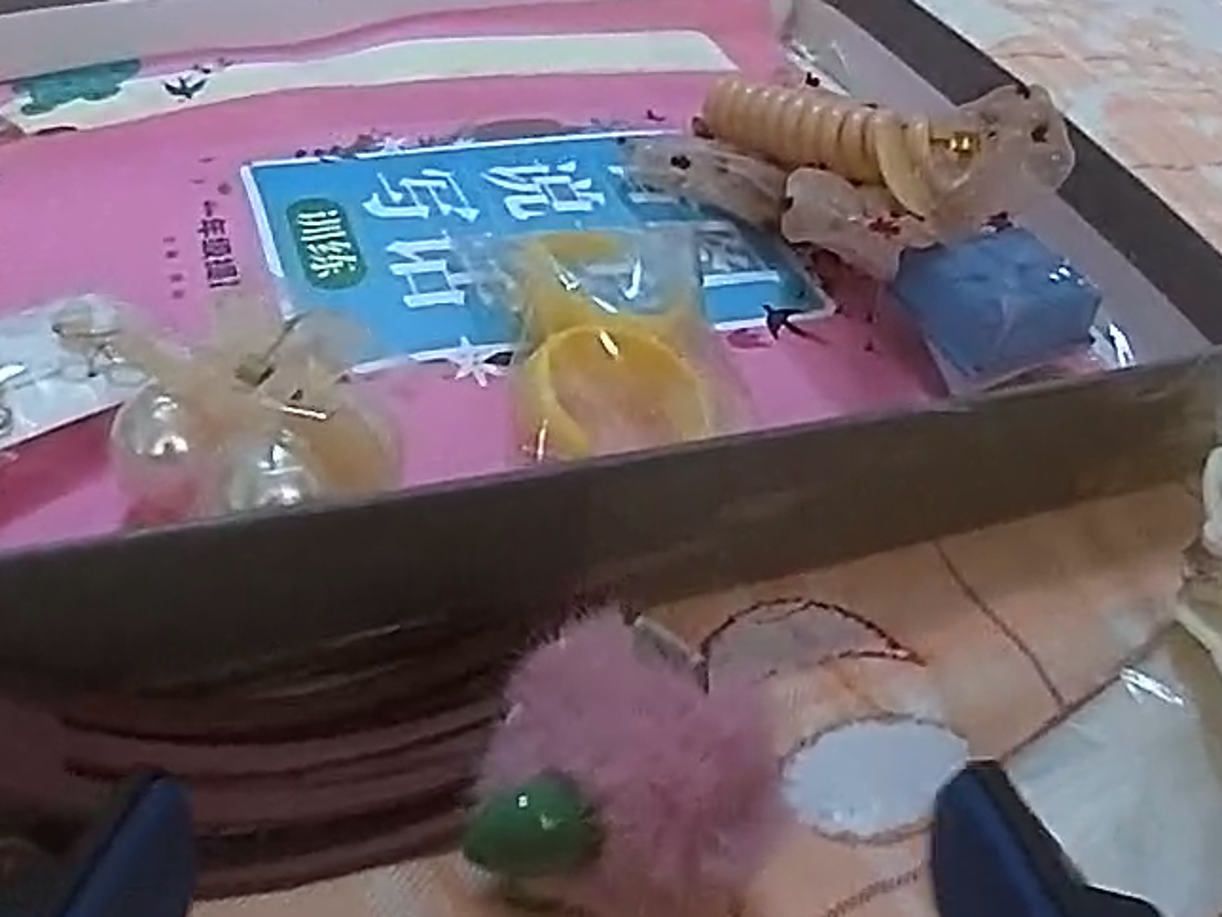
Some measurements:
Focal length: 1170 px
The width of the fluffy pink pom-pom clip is 3.5 centimeters.
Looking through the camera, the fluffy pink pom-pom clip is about 12.3 centimeters away.
